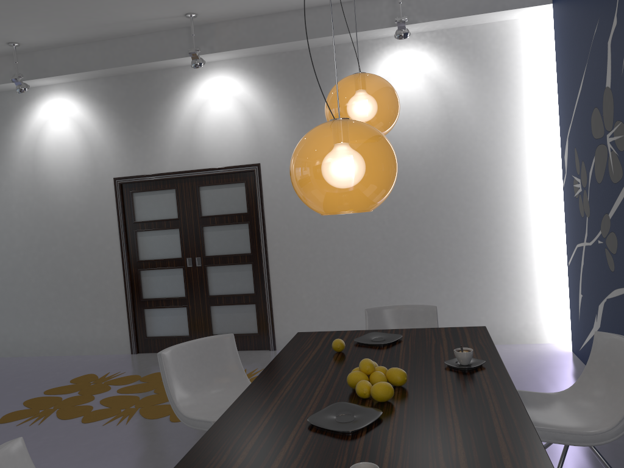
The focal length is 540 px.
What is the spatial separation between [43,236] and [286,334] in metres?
3.16

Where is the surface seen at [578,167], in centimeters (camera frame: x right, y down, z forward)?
(219, -55, 444)

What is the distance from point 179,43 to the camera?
5628mm

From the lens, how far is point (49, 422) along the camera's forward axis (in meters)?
4.33

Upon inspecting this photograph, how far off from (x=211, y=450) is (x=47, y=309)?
217 inches

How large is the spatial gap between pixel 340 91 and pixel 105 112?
4.54 metres

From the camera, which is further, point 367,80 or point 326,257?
point 326,257

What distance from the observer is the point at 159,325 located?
6262mm

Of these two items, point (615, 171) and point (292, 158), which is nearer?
point (292, 158)

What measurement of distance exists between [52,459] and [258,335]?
267 centimetres

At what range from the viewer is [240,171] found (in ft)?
19.3

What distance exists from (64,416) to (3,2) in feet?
11.6

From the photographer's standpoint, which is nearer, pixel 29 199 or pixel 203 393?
pixel 203 393

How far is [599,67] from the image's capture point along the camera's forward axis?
377cm

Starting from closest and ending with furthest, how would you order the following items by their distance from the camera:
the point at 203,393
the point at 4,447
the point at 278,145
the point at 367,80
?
the point at 4,447, the point at 367,80, the point at 203,393, the point at 278,145

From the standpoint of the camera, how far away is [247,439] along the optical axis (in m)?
1.85

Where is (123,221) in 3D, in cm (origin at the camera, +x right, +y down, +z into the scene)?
(-217, -14, 622)

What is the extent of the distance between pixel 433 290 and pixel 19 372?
15.0 feet

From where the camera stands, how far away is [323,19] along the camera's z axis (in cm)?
531

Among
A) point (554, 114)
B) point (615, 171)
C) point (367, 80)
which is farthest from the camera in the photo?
point (554, 114)

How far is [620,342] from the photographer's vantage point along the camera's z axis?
2.60m

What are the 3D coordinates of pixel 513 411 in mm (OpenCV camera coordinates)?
(708, 624, 1899)

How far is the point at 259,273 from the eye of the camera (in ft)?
19.6
